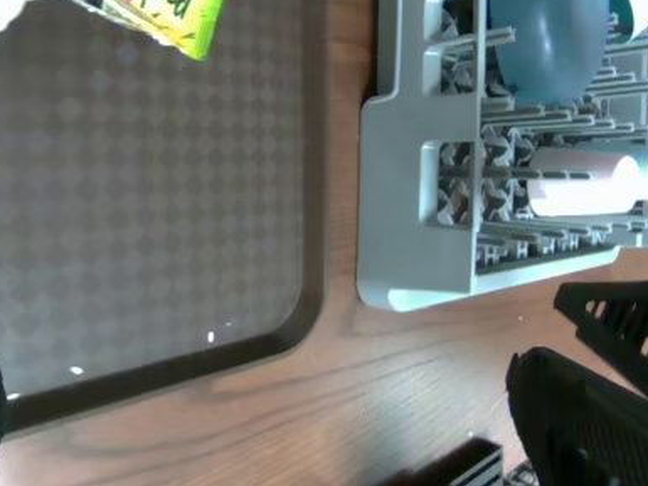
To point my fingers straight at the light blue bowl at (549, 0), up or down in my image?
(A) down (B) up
(B) up
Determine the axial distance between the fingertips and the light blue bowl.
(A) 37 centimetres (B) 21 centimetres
(A) 37 centimetres
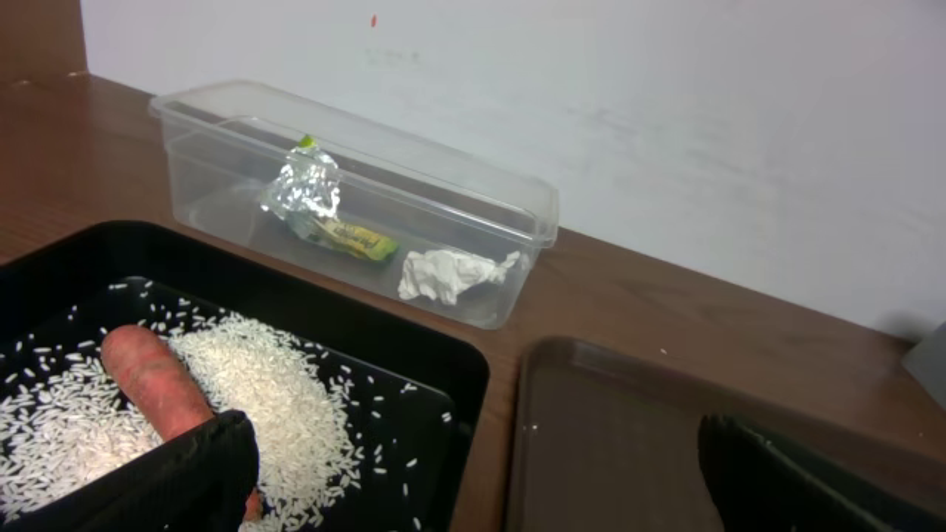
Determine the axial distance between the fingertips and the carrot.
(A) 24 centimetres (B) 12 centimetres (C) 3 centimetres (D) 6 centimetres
(B) 12 centimetres
